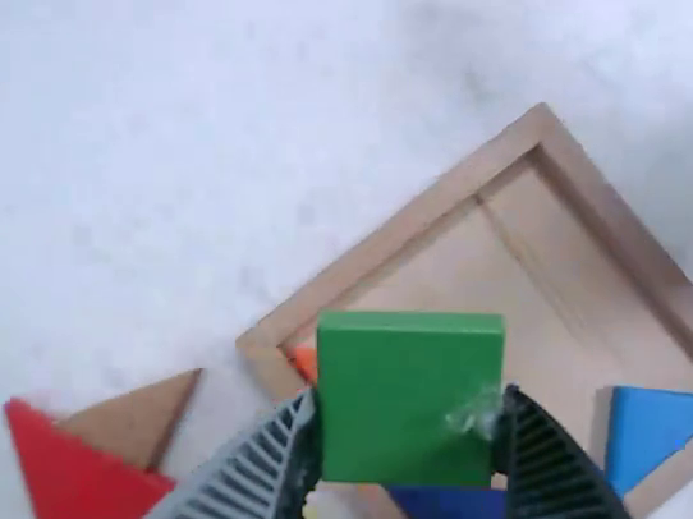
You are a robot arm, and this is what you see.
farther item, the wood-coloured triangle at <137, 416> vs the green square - the wood-coloured triangle
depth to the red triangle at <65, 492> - 18.1 cm
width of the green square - 3.8 cm
